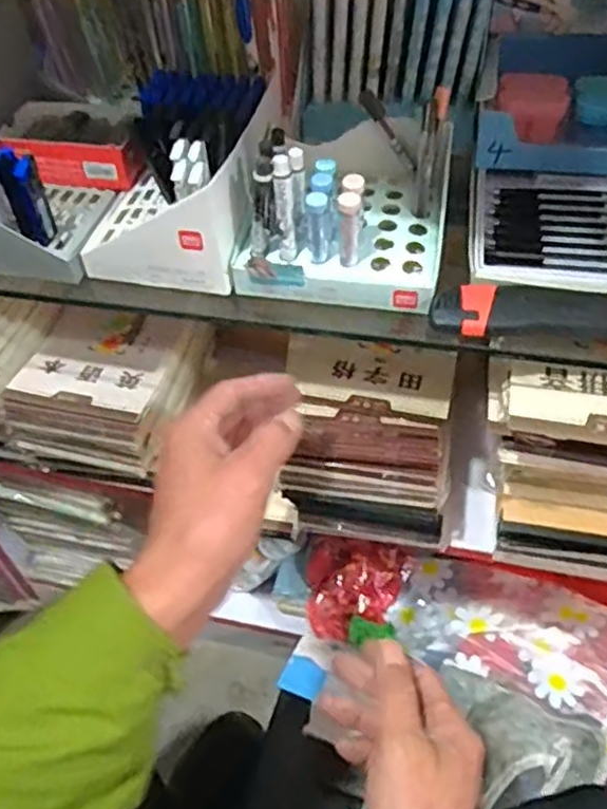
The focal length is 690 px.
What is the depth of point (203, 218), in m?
0.479
